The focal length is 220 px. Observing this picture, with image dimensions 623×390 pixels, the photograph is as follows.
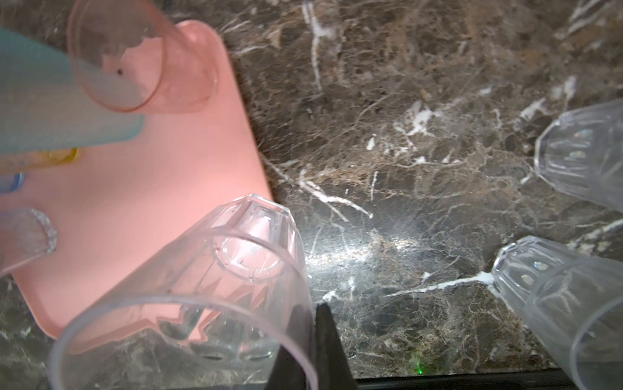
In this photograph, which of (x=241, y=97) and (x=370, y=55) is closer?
(x=370, y=55)

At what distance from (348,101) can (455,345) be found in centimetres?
26.7

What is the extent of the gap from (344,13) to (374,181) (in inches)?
5.64

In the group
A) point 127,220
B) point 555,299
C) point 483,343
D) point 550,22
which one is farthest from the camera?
point 127,220

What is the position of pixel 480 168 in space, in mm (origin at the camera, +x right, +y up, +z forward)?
(155, 21, 200)

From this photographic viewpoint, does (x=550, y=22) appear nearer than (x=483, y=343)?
Yes

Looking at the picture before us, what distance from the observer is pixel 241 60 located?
0.211 meters

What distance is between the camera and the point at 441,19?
0.600 feet

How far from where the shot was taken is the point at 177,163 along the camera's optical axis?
23.8 centimetres

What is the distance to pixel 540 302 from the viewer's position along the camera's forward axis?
0.159m

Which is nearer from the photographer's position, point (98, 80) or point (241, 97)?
point (98, 80)

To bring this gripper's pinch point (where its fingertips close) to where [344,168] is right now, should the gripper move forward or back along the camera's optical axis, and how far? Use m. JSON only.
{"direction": "forward", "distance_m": 0.123}

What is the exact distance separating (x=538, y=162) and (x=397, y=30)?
0.531 feet

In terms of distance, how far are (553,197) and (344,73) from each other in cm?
21.6

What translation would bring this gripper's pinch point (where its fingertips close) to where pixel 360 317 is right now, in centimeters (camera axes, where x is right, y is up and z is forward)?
(5.6, -8.0, 15.2)

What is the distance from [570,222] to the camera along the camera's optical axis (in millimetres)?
199

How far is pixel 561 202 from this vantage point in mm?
197

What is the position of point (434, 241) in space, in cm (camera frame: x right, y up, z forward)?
(12.4, -4.5, 21.9)

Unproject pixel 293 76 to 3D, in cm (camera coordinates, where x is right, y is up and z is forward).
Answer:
(-1.7, 10.4, 20.8)

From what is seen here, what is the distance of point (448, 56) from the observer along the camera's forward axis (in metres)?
0.187

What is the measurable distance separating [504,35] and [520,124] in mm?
70

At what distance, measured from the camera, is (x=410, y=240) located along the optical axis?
222 mm

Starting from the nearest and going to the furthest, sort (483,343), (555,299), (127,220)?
(555,299) < (483,343) < (127,220)

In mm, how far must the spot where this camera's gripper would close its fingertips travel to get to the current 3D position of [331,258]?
146

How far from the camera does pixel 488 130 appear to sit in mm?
193

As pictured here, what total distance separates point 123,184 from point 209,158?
0.115 metres

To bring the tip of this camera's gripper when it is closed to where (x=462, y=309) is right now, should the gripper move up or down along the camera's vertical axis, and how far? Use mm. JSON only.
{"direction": "down", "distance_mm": 64}
